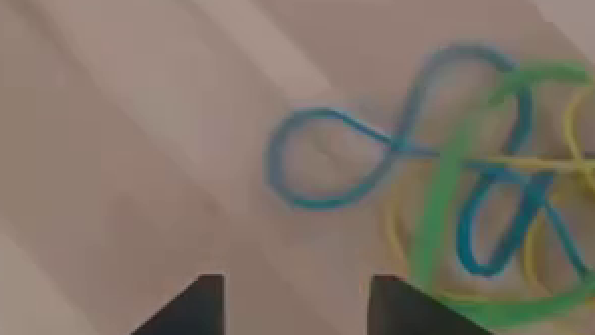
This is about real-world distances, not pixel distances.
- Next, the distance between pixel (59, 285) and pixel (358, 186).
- 8.6 cm
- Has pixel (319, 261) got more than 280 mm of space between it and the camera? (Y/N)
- N
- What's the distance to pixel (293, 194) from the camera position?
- 17.1 cm
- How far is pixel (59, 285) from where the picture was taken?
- 17.6 cm
